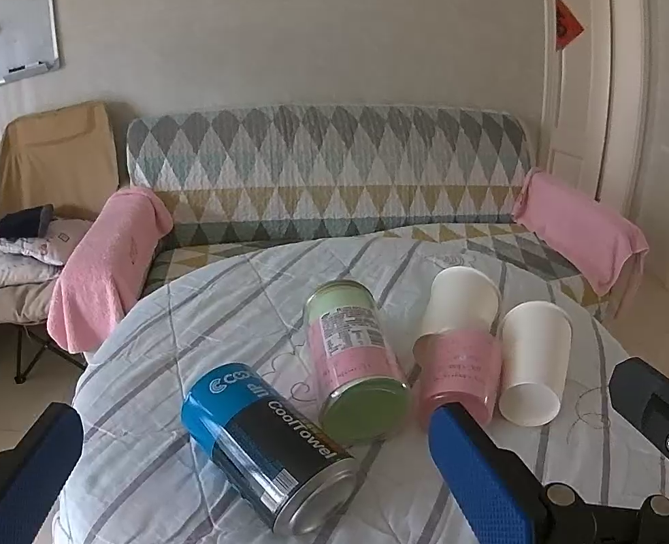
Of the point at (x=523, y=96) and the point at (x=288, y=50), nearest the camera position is the point at (x=288, y=50).
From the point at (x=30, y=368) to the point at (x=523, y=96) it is 237 centimeters.
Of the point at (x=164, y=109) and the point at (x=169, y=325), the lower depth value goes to the point at (x=169, y=325).
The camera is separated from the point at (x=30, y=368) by 122 centimeters.
